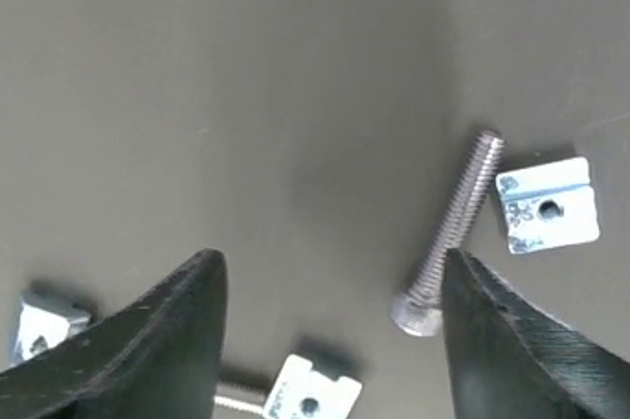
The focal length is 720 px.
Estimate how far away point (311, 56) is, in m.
0.159
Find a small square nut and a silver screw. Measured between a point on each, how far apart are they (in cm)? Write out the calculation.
Small square nut: at (548, 199), depth ≈ 15.5 cm
Silver screw: at (417, 307), depth ≈ 17.3 cm
Difference in the image plane ≈ 3.8 cm
Depth difference = 17.3 − 15.5 = 1.8 cm
Straight-line distance = √(difference in the image plane² + depth difference²) = √(3.8² + 1.8²) = 4.2 cm
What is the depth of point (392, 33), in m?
0.156
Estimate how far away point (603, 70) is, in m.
0.153
